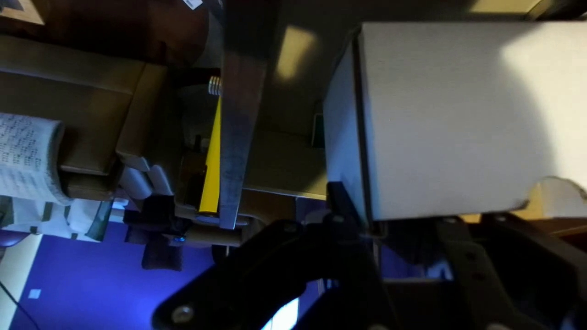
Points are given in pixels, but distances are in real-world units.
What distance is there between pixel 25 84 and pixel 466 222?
6.224 feet

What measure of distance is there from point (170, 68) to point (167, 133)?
1.143ft

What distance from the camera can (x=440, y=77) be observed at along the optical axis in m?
0.134

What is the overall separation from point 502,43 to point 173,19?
1694mm

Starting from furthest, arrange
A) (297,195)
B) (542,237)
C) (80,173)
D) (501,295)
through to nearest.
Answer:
(80,173) > (297,195) > (542,237) > (501,295)

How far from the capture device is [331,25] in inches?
9.67

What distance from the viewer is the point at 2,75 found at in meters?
1.499

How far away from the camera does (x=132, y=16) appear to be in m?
1.557

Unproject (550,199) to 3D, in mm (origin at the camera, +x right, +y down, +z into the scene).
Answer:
(94, 12, 125)

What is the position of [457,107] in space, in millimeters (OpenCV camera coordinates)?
(63, -23, 131)

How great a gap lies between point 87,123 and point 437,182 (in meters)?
1.619

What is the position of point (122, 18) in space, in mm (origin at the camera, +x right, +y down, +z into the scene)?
(-806, -691, 1569)

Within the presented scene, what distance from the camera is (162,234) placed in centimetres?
406.9

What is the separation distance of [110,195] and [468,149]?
61.22 inches

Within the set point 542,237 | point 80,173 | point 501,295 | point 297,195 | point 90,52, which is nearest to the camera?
point 501,295

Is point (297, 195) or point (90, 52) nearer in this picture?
point (297, 195)

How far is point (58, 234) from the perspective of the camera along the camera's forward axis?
6.378 ft

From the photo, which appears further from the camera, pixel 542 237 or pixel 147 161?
pixel 147 161

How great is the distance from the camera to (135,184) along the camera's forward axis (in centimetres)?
196.6

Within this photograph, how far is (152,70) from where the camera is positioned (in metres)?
1.632

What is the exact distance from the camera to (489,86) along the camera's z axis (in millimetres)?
134

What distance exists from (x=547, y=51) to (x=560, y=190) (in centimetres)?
5.8

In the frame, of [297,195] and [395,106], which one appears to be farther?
[297,195]
